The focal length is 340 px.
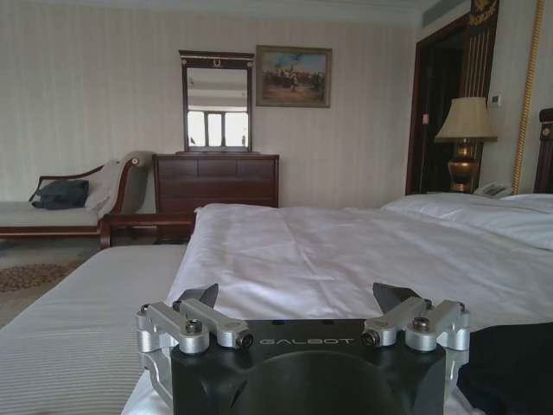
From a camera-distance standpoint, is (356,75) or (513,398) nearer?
(513,398)

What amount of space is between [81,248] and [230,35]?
8.134 feet

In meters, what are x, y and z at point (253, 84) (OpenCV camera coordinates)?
(-0.252, -1.318, 3.494)

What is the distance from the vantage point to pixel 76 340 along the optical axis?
2.691 ft

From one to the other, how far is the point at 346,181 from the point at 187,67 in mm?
2038

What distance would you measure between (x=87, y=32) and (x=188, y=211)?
1962mm

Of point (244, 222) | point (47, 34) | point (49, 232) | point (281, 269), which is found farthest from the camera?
point (47, 34)

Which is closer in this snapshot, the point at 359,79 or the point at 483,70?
the point at 483,70

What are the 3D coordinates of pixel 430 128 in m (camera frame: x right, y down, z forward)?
(1.657, -0.918, 3.692)

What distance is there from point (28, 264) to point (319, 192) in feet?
8.938

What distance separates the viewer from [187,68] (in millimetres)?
3341

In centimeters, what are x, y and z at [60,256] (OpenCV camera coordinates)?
(-179.5, 35.9, 280.1)

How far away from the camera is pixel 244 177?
3181mm

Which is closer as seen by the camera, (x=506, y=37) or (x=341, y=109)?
(x=506, y=37)

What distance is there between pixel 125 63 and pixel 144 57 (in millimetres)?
192

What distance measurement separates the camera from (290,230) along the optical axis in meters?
1.179

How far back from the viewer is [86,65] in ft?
10.674

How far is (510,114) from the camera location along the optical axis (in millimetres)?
2441

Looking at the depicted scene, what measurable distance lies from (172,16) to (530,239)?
11.450 feet

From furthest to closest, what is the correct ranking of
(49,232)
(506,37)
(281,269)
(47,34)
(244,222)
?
(47,34)
(49,232)
(506,37)
(244,222)
(281,269)

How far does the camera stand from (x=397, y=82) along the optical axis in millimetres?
3718

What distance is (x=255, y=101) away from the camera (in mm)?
3528

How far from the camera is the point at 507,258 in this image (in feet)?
3.062
